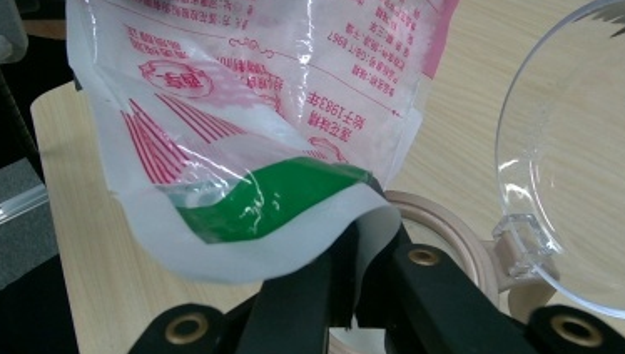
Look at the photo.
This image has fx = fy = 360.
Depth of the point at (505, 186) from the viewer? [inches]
It's 5.2 inches away.
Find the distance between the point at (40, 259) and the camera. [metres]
1.058 metres or so.
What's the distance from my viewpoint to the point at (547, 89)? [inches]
4.7 inches from the camera.
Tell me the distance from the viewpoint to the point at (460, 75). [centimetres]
It's about 35.5 centimetres away.
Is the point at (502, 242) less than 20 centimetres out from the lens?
Yes.
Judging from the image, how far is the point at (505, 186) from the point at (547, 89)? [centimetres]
~3.5 centimetres
